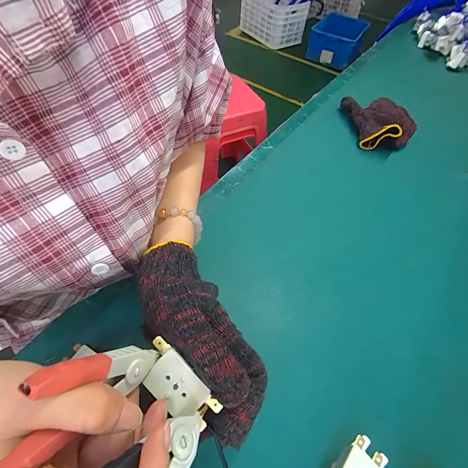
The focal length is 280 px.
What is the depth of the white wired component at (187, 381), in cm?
17.8
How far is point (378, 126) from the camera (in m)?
0.519
